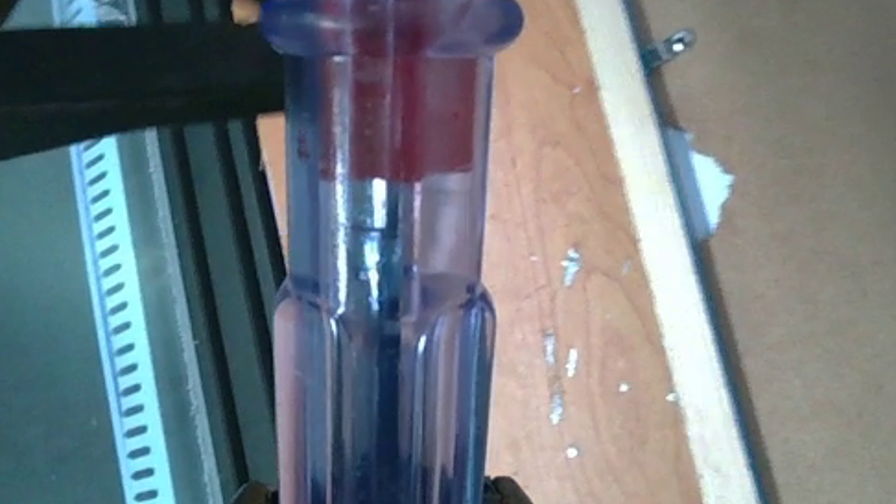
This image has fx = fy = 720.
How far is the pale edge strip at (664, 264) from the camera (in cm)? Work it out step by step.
Physical size ~ 1.4 cm
Edge pixels: (646, 269), (692, 257)
Apparent size = sqrt((692 - 646)**2 + (269 - 257)**2) = 48 px
Distance from the camera = focal length * physical size / apparent size = 720 * 1.4 / 48 = 21.0 cm
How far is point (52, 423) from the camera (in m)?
0.418
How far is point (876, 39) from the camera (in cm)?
20.8
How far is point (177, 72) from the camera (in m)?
0.085
